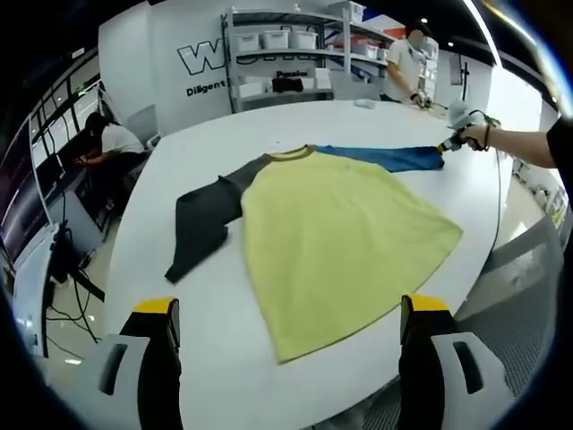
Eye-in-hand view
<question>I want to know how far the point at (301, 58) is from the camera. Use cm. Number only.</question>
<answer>214.6</answer>
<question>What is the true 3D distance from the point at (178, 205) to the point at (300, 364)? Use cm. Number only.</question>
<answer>32.9</answer>
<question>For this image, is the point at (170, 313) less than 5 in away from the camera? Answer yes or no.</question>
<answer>yes</answer>
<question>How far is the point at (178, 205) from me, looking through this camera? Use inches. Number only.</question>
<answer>12.6</answer>
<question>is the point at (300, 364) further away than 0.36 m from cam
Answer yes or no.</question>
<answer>no</answer>
